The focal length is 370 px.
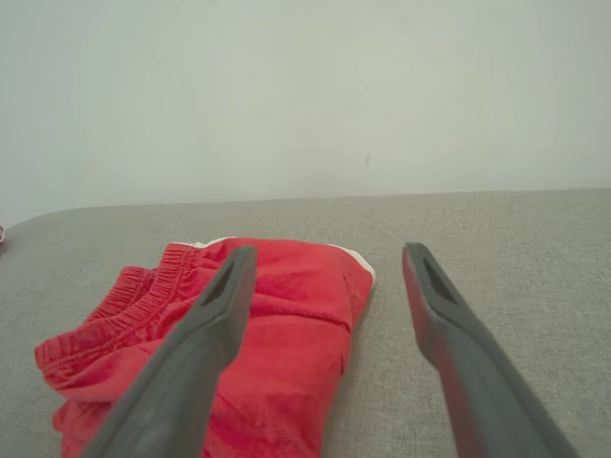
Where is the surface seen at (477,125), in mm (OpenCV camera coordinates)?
(238, -143, 481)

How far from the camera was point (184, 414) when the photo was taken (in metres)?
0.07

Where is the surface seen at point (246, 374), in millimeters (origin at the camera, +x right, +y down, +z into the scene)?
(-26, 66, 165)

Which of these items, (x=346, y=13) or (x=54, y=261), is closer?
(x=54, y=261)

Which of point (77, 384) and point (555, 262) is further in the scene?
point (555, 262)

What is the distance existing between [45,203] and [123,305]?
72.6 centimetres

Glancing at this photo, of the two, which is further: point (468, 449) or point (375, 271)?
point (375, 271)

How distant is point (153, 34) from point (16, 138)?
1.301ft

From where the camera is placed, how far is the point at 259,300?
0.649 feet

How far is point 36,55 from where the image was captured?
2.142 feet

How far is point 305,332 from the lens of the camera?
6.92 inches

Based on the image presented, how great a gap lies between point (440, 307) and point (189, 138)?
61.9 centimetres

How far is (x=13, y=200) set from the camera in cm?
83.8

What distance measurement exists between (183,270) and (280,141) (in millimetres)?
378

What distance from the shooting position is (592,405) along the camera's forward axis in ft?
0.51

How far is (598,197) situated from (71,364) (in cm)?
43.2

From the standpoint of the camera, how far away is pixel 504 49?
0.43 meters

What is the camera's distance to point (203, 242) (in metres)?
0.38

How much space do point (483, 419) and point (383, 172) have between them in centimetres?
52.0

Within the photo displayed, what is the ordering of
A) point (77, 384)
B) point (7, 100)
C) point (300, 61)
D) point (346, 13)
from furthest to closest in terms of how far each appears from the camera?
point (7, 100)
point (300, 61)
point (346, 13)
point (77, 384)

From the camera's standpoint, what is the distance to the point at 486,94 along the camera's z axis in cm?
46.1

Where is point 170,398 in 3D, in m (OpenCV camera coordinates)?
(-0.024, 0.031, 0.066)

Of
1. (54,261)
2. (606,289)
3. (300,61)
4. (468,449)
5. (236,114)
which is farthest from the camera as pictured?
(236,114)
